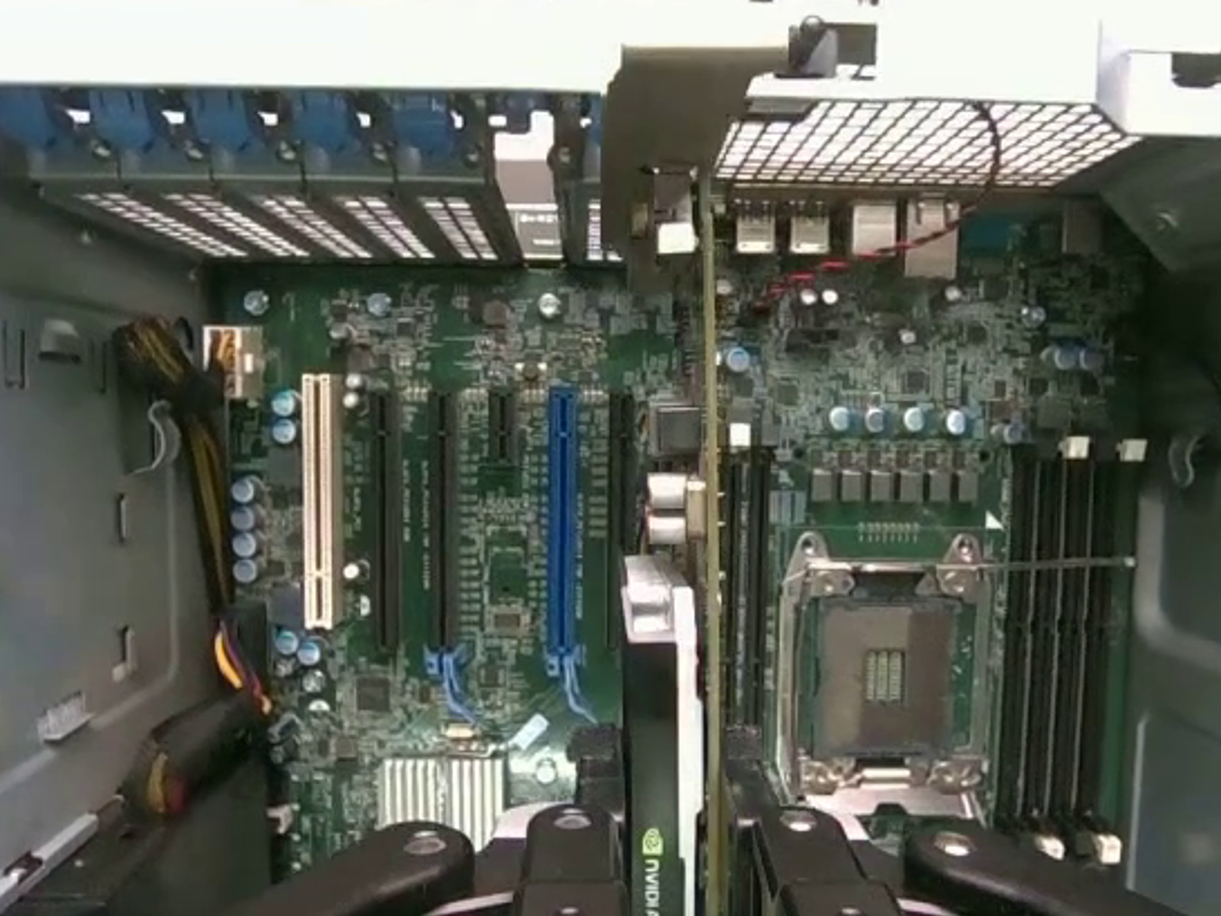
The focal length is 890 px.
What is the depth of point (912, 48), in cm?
15.6
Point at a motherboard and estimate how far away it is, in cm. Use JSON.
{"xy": [451, 437], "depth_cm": 30.2}
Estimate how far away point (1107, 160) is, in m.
0.23
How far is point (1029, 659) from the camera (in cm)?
31.9
